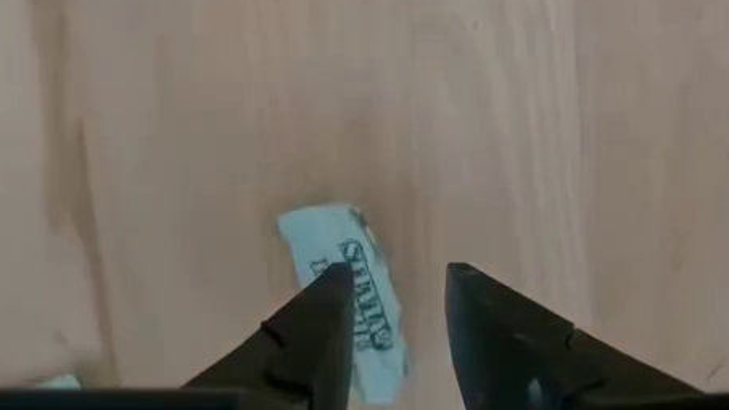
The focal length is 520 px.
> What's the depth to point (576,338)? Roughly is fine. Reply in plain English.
Point (576,338) sits 7 centimetres from the camera.
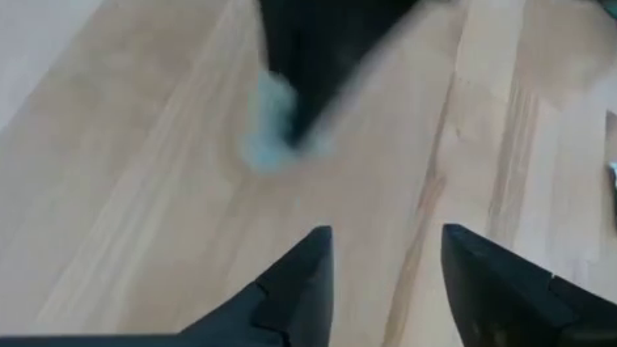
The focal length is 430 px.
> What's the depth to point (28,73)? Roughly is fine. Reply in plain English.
Point (28,73) sits 18 centimetres from the camera.
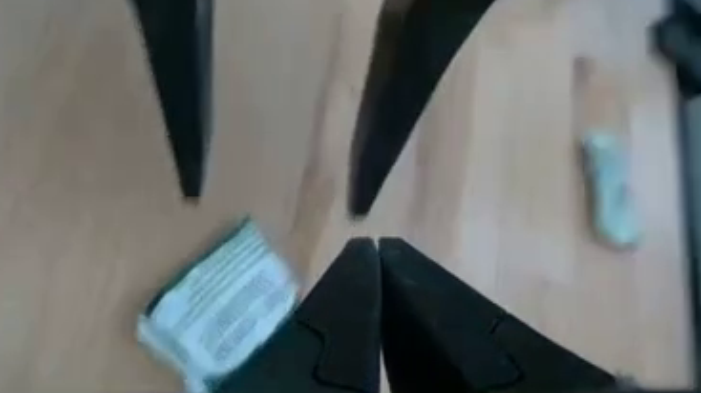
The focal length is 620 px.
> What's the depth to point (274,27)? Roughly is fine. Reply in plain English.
Point (274,27) sits 22 centimetres from the camera.
